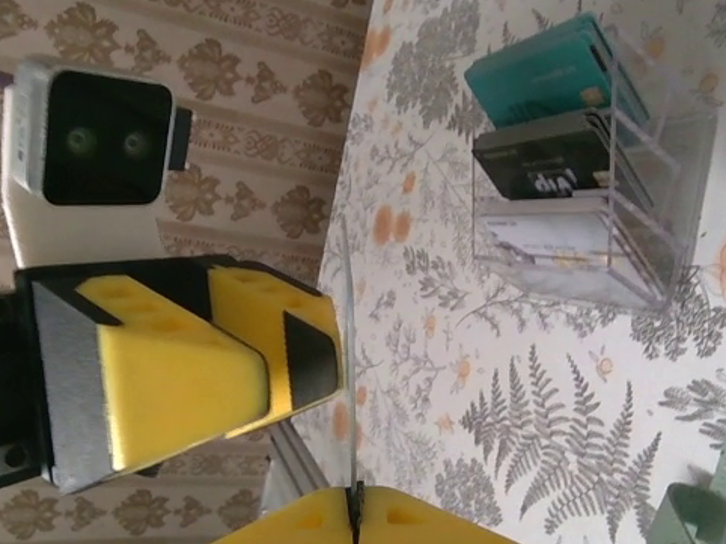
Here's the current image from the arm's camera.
Let me check the distance from the surface at (419,350) to the surface at (247,70). Measure in inches. Number only. -> 16.2
From this vantage point, how far off is the surface at (104,359)? Measure in inches. Number only. -> 5.2
Tell me how far it is between the surface at (104,359) and the surface at (347,201). Measure in inches. Number only. -> 21.0
